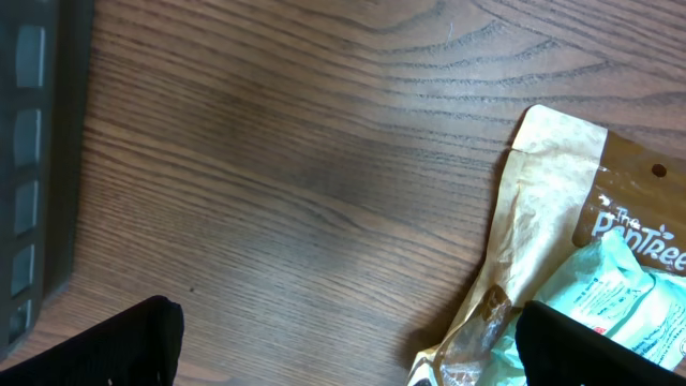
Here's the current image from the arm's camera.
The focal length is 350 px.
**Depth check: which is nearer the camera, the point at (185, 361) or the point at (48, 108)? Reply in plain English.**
Pretty sure it's the point at (48, 108).

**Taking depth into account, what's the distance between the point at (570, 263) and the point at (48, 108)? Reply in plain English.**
26.4 cm

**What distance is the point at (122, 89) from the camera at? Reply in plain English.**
20.2 cm, roughly.

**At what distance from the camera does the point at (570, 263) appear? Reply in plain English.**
16.9 cm, roughly.

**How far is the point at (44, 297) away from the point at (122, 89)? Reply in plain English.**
I get 14.4 cm.

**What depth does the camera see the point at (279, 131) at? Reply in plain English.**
Estimated at 20.5 cm.

